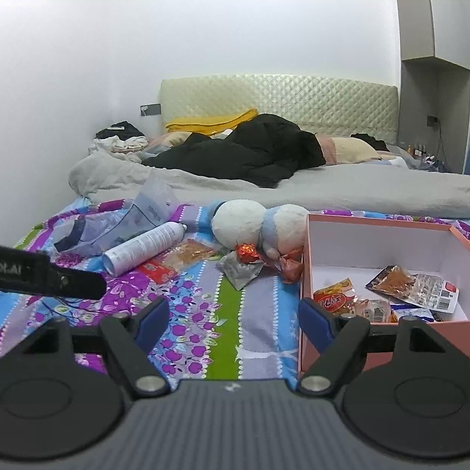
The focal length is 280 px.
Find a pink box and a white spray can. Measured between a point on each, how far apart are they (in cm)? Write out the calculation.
Pink box: at (344, 247), depth ≈ 54.7 cm
White spray can: at (133, 252), depth ≈ 57.5 cm
Offset in the image plane ≈ 44.0 cm
Depth offset = 57.5 - 54.7 = 2.8 cm
Straight-line distance = √(offset in the image plane² + depth offset²) = √(44.0² + 2.8²) = 44.1 cm
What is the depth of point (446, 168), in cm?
164.8
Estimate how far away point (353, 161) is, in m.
1.226
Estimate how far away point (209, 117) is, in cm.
190.9
